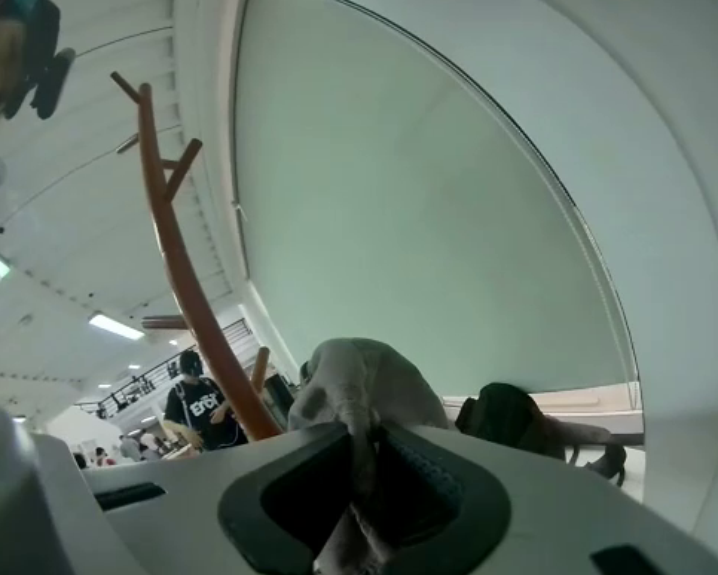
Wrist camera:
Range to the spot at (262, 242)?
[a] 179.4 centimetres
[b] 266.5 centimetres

[a] 179.4 centimetres

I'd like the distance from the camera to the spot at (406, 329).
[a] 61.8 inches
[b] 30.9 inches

[b] 30.9 inches

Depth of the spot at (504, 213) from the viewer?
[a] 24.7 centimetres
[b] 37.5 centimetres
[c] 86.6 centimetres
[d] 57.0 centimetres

[b] 37.5 centimetres

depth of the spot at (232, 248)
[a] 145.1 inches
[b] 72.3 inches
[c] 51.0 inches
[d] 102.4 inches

[d] 102.4 inches

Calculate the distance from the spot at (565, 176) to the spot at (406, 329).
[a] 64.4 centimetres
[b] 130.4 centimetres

[a] 64.4 centimetres

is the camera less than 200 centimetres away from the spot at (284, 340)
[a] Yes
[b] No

[b] No

